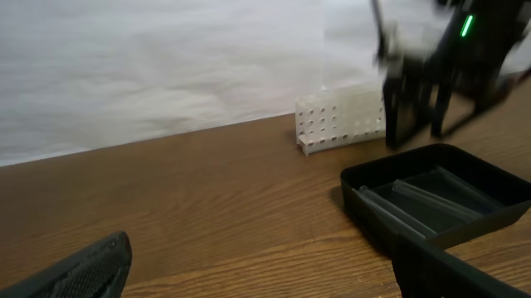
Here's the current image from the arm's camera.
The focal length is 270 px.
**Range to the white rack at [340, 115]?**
47.2 cm.

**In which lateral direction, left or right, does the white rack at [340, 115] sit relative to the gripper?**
Right.

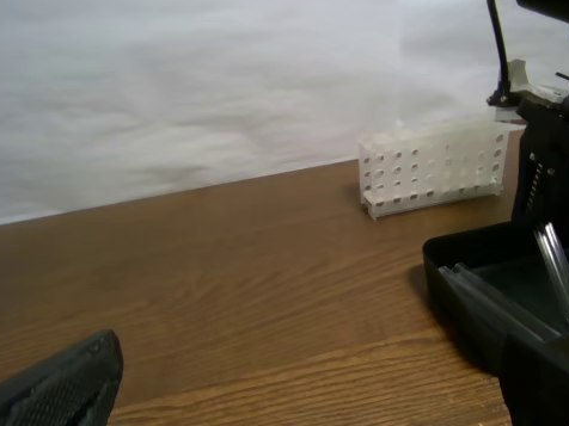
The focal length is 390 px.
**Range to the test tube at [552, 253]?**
31.7 cm.

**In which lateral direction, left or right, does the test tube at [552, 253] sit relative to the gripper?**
Right.

